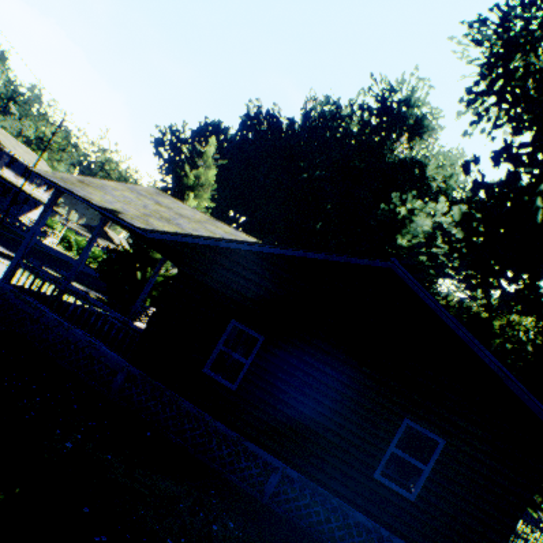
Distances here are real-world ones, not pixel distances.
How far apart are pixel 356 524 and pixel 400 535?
100 cm

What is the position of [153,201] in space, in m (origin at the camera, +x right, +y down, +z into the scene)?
(-4.34, -2.50, 16.44)

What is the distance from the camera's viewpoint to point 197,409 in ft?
36.1

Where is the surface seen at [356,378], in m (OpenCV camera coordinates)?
(2.11, 2.68, 10.57)

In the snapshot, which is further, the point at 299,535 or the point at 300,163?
the point at 300,163

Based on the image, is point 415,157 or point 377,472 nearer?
point 377,472

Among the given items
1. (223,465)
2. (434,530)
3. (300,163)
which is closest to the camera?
(434,530)

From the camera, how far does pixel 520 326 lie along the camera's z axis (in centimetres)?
4408

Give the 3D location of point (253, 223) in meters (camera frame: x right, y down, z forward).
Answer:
(-2.22, -5.63, 54.04)

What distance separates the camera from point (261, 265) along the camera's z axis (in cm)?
1184

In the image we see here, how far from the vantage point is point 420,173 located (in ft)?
173

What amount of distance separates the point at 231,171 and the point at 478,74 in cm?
3580

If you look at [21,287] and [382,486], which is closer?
[382,486]

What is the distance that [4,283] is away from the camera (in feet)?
43.6

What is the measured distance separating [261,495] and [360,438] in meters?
2.84

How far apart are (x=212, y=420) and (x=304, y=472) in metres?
2.66

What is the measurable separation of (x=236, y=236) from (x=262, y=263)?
16.5 feet

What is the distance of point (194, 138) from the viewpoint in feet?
182

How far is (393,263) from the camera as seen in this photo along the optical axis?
10.6 m

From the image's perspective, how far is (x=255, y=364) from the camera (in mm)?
11136

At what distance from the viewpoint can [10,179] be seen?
183ft

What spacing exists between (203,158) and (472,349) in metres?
25.5

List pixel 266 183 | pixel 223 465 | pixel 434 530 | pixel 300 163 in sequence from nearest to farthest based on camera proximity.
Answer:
pixel 434 530
pixel 223 465
pixel 300 163
pixel 266 183
